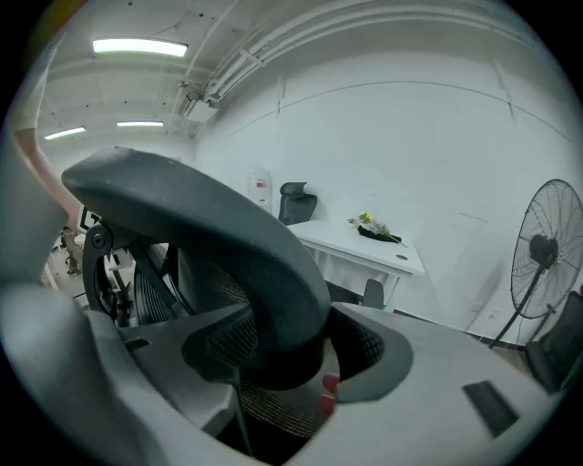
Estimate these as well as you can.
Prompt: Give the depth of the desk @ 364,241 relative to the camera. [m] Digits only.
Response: 0.88

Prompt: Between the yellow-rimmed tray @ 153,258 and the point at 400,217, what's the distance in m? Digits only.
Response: not found

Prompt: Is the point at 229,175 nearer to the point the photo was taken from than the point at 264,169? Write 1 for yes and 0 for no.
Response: 0

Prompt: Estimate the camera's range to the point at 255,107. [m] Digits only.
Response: 1.81

